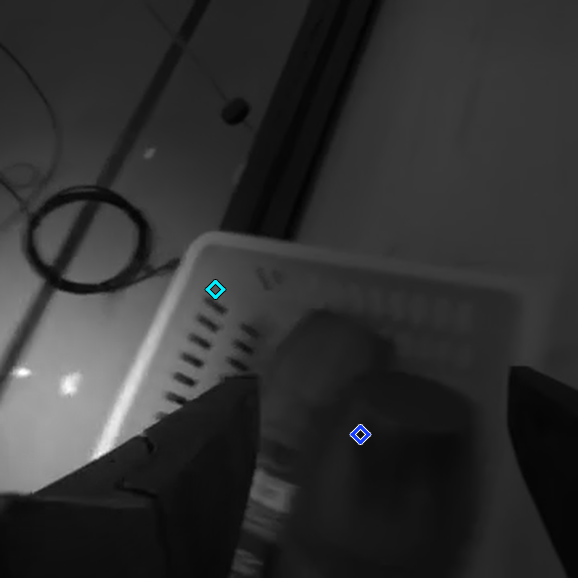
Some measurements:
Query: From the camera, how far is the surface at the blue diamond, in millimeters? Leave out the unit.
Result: 122
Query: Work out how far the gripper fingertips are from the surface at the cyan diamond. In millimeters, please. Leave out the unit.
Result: 83
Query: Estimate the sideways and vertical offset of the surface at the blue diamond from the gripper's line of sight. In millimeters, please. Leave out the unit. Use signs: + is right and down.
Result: (-3, 17)
